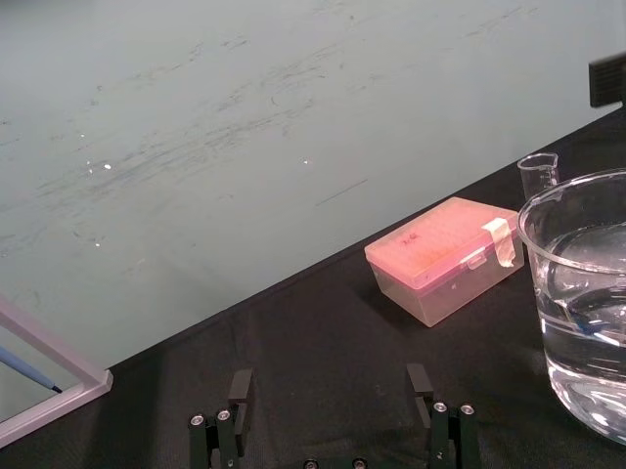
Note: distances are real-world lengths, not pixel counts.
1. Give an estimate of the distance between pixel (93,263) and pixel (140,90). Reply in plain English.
The actual distance between pixel (93,263) and pixel (140,90) is close to 0.284 metres.
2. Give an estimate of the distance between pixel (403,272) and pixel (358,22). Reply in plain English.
The actual distance between pixel (403,272) and pixel (358,22) is close to 0.505 metres.
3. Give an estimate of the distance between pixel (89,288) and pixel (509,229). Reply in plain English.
The actual distance between pixel (89,288) and pixel (509,229) is close to 0.628 metres.
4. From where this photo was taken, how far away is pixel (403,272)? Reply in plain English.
Pixel (403,272) has a depth from the camera of 0.293 metres.
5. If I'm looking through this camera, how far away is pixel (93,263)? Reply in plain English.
The distance between the lens and pixel (93,263) is 0.621 metres.
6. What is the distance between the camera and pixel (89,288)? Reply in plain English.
The camera is separated from pixel (89,288) by 0.635 metres.
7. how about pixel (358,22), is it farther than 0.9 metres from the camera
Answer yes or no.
no
